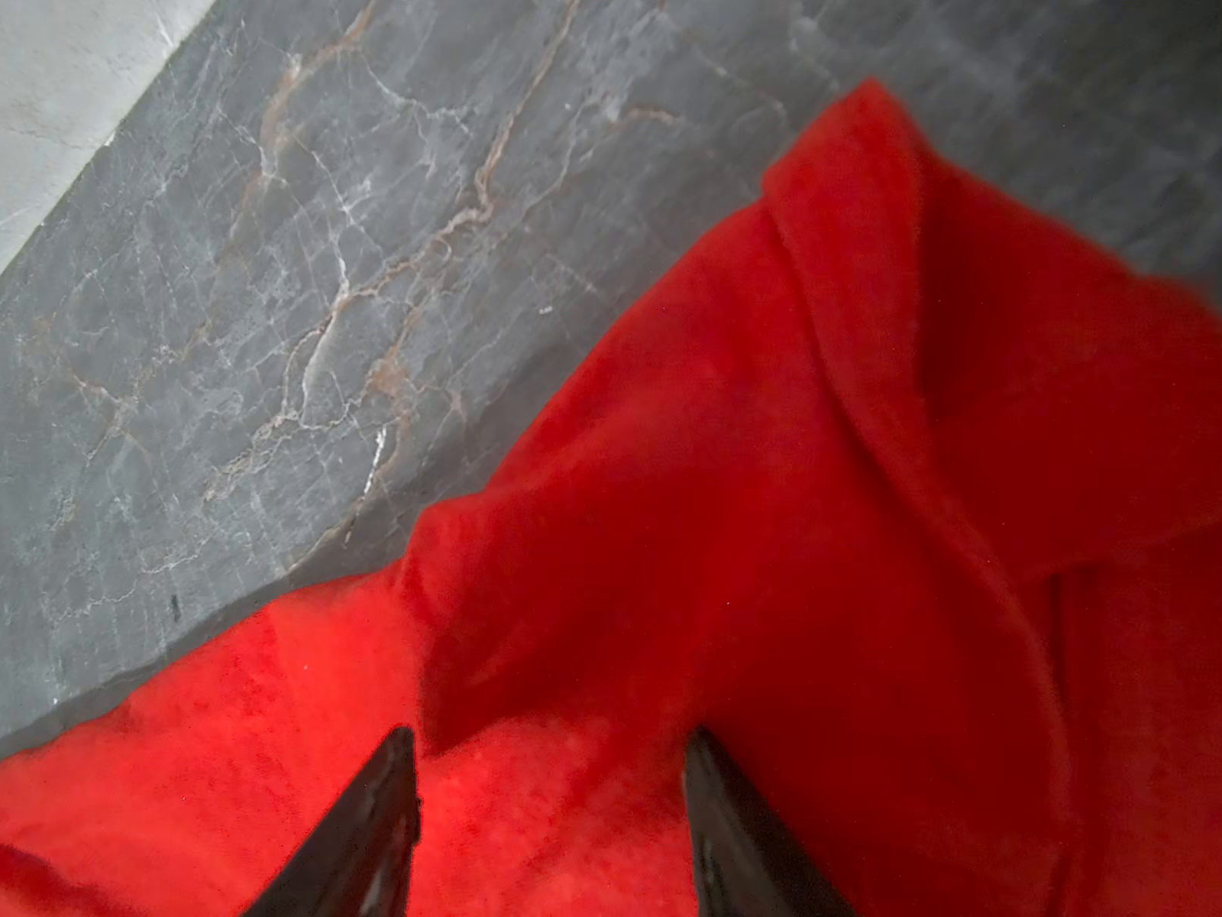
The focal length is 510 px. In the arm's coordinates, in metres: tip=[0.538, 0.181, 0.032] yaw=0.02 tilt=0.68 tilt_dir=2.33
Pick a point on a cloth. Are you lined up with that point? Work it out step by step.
Cloth: pixel (1065, 568)
Where the gripper would land, going straight down: (558, 740)
Gap right in the image ≈ 0.075 m
Gap up in the image ≈ 0.037 m
Image right, in the arm's axes = (cos(yaw), sin(yaw)) = (cos(0.02), sin(0.02)) = (1.000, 0.020)
Image up, in the arm's axes = (-sin(yaw), cos(yaw)) = (-0.020, 1.000)
Move = gap right · image right + gap up · image up = 0.075 · (1.000, 0.020) + 0.037 · (-0.020, 1.000) = (0.074, 0.038) m
Target = tip + move = (0.538, 0.181) + (0.074, 0.038) = (0.612, 0.219) m
Distance to move = √(0.074² + 0.038²) = 0.083 m
Lined up (within 0.02 m)? 0.083 ≥ 0.02, so no
